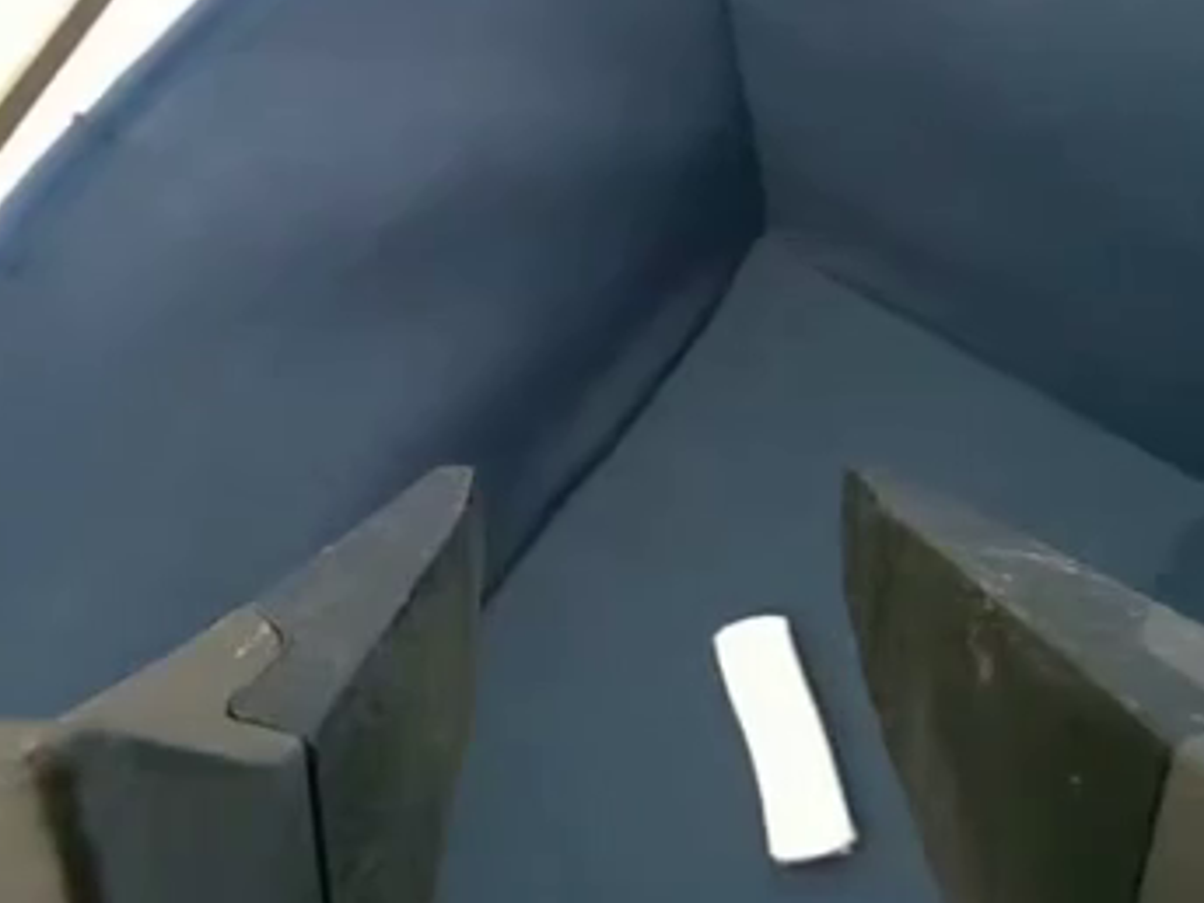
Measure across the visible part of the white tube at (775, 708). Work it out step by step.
Actual size ≈ 8.1 cm
Edge pixels: (751, 616), (816, 859)
Size in pixels = √((816 - 751)² + (859 - 616)²) = 252 px
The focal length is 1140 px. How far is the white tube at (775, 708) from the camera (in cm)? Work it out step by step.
Distance from the camera = focal length × actual size / size in pixels = 1140 × 8.1 / 252 = 36.6 cm
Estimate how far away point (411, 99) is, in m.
0.319
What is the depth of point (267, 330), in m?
0.317
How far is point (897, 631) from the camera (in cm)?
9.3
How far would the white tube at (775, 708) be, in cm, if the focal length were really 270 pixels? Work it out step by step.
Distance from the camera = focal length × actual size / size in pixels = 270 × 8.1 / 252 = 8.7 cm
